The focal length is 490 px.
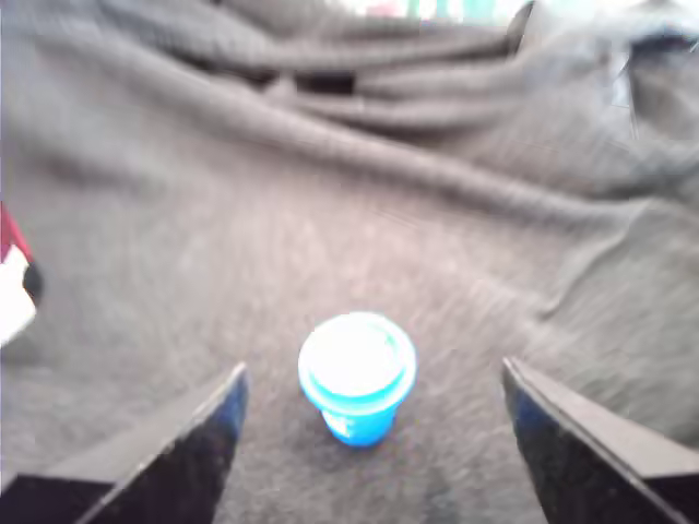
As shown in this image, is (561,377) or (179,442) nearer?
(179,442)

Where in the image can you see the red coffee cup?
(9, 296)

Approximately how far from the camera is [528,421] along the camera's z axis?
0.377ft

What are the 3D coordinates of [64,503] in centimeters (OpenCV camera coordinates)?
(-3.8, 3.2, 6.6)

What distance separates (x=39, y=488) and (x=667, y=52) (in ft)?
1.229

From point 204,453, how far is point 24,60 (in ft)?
1.051

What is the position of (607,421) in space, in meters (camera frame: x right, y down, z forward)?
(0.048, 0.031, 0.094)

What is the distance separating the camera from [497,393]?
0.685 ft

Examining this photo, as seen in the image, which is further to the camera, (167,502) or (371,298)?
(371,298)

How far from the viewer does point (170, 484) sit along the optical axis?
0.092 m

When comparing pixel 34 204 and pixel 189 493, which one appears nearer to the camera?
pixel 189 493

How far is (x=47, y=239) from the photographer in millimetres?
272

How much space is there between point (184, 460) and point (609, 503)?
0.256 feet

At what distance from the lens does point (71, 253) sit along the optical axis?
0.266 meters

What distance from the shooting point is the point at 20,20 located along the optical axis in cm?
31.5

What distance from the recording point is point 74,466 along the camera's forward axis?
0.267ft

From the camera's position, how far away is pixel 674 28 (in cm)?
30.1

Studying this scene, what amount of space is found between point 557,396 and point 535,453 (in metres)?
0.016
